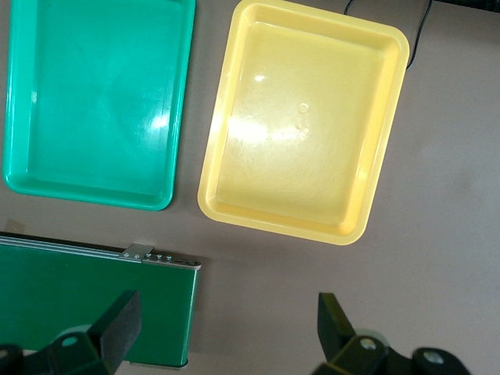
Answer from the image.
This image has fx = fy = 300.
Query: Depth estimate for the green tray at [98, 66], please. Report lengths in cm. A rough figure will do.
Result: 46
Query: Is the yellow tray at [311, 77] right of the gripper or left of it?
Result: right
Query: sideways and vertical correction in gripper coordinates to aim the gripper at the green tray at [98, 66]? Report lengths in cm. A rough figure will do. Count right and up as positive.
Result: -22, 21
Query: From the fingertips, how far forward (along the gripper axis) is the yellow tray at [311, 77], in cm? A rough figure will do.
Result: 33
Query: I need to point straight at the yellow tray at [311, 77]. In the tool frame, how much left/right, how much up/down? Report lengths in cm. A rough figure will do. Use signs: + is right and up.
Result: 11, 20
